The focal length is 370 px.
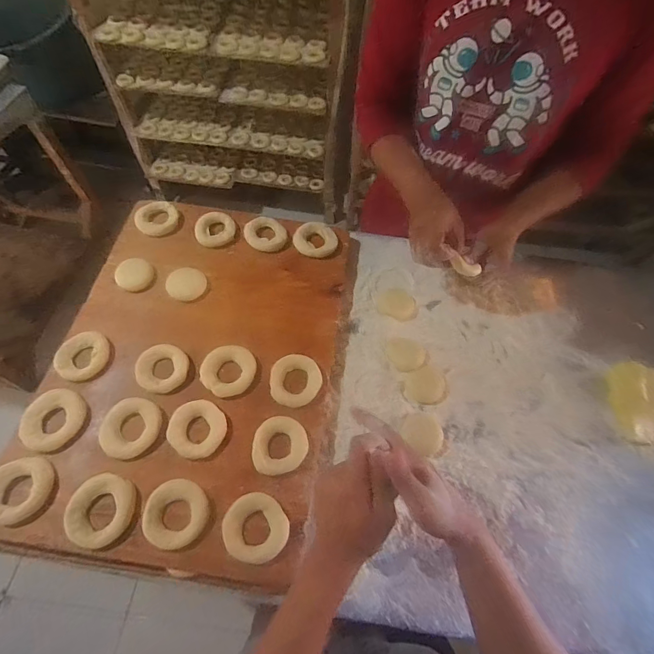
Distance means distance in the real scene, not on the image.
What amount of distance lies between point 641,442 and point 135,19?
2.015 metres

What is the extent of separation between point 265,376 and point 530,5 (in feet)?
2.137

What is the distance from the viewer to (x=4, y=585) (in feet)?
3.976

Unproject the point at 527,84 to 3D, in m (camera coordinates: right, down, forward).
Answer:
(0.305, -0.370, 0.566)

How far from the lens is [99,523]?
476mm

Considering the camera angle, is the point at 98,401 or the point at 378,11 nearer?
the point at 98,401

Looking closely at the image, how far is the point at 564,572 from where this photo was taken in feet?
1.639

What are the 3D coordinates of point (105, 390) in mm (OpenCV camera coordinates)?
(-339, 97, 567)

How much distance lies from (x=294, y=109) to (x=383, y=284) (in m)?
1.163

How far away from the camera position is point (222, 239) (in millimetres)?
707

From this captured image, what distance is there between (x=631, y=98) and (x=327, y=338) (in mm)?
636

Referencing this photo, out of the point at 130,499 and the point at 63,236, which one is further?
the point at 63,236

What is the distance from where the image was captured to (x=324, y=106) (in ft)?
4.857

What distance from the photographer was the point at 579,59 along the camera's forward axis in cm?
57.2

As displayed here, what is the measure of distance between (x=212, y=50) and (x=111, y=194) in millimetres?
1164

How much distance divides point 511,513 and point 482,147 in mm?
593

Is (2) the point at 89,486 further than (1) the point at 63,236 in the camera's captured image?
No

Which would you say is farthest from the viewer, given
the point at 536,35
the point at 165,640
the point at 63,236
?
the point at 63,236

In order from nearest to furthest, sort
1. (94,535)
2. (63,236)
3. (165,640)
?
(94,535), (165,640), (63,236)

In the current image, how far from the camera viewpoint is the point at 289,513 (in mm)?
495

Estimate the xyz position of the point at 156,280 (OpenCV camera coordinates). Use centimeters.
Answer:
(-30.2, -8.2, 65.7)

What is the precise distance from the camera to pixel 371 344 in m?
0.652

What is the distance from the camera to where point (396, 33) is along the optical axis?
0.616 meters
